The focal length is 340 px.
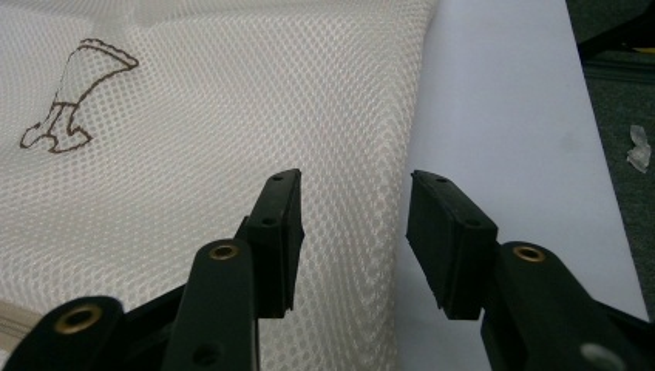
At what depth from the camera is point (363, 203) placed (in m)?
0.132

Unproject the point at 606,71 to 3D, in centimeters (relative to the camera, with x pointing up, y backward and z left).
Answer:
(34.3, -100.9, -84.6)

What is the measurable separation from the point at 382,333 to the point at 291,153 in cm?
9.0

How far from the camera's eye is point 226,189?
0.158 metres

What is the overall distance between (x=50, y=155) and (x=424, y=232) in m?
0.193

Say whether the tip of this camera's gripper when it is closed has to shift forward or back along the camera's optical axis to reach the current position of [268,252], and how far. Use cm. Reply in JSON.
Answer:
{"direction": "back", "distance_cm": 3.9}

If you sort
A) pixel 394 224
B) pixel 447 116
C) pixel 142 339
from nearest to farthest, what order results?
1. pixel 142 339
2. pixel 394 224
3. pixel 447 116

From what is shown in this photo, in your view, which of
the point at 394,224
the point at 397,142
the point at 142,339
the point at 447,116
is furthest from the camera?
the point at 447,116

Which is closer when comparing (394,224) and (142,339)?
(142,339)

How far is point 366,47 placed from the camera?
16.5 cm

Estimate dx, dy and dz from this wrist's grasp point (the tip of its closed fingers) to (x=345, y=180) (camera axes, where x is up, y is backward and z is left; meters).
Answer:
(0.009, -0.031, 0.001)

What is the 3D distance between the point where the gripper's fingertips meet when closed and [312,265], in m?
0.034

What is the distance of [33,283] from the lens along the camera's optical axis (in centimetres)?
13.5

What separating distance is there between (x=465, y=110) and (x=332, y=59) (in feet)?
0.233

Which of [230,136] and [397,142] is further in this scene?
[230,136]

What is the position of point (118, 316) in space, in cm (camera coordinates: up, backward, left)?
(-2.2, -5.7, 3.6)

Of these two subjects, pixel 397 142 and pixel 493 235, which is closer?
pixel 493 235

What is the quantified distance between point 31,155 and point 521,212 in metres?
0.239

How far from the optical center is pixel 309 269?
0.131 meters

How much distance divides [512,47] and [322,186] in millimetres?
138

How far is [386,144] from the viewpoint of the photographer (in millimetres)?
139

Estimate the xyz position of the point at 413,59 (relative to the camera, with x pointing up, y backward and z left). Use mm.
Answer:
(60, -159, -41)

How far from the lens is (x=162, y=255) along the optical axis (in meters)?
0.142

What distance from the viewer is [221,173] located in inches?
6.39

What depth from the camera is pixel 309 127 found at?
164 mm

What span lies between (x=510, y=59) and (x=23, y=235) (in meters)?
0.253

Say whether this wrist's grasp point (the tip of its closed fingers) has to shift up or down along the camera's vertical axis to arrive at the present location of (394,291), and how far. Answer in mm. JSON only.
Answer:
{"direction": "down", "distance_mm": 31}
